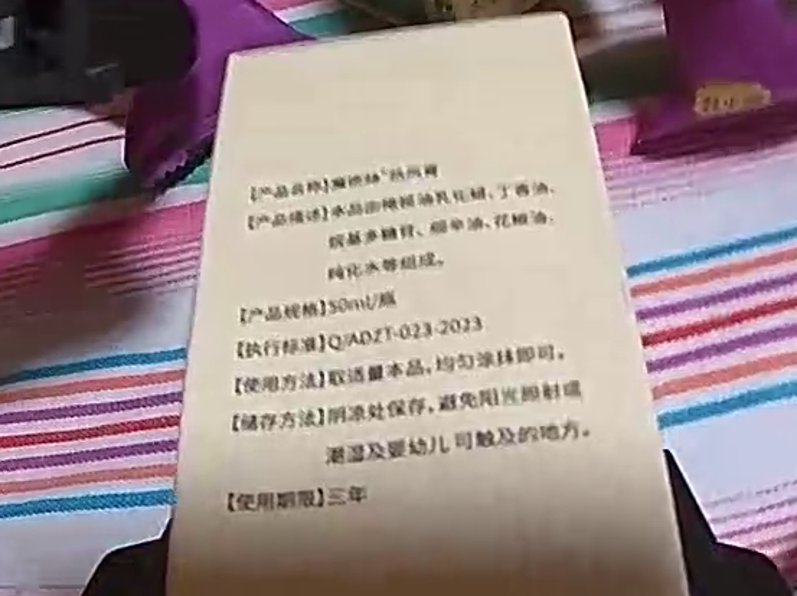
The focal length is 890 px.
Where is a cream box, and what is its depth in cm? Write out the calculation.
Location: (427, 380)
Endpoints: (178, 441), (647, 378)
Apparent size = sqrt((647 - 178)**2 + (441 - 378)**2) = 473 px
Physical size ~ 4.8 cm
Depth = focal length * physical size / apparent size = 890 * 4.8 / 473 = 9.0 cm
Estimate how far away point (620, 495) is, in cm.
8.0
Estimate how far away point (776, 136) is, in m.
0.171
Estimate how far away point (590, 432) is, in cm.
8.4
